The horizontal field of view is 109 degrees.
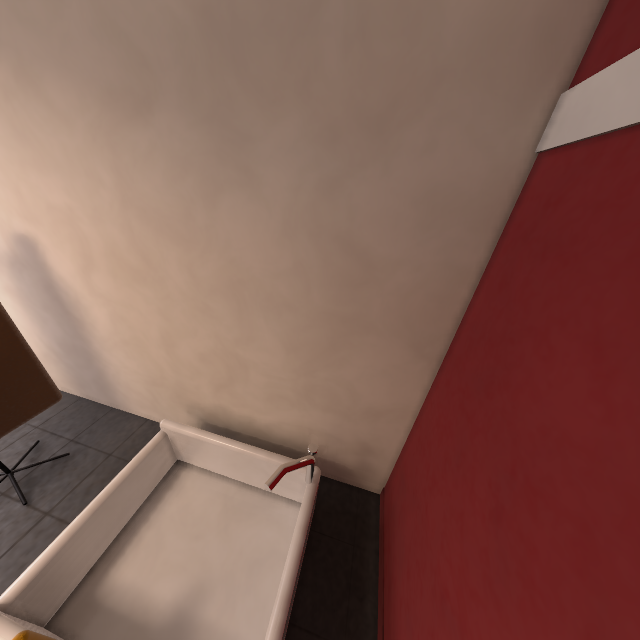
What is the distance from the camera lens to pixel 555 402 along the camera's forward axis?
497 mm

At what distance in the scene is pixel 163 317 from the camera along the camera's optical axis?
1.519 m

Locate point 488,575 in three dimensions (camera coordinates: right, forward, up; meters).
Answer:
(0.434, 0.584, -0.658)

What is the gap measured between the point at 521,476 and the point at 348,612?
1.571 m

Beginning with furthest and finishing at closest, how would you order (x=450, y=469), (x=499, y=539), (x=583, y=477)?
(x=450, y=469), (x=499, y=539), (x=583, y=477)

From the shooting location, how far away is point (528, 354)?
60.2cm

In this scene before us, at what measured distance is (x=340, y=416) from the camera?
154.2 cm

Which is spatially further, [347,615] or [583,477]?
[347,615]

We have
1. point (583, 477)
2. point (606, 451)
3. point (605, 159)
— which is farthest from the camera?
point (605, 159)

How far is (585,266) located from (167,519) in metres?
2.450

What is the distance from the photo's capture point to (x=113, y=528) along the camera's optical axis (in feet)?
4.651

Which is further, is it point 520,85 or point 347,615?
point 347,615

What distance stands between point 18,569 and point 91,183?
2.285 metres

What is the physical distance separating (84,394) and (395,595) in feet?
10.259

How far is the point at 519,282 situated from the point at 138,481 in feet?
7.726

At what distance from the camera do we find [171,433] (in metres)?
1.684

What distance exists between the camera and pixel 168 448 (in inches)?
68.85

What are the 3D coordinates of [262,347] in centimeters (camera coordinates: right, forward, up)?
(-36.1, 142.4, -17.3)

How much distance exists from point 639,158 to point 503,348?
484 mm

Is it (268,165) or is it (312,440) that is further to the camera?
(312,440)

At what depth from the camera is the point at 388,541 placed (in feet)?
4.691

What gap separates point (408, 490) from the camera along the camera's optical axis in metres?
1.266

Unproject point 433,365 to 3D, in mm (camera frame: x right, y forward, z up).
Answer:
(593, 1184, -238)
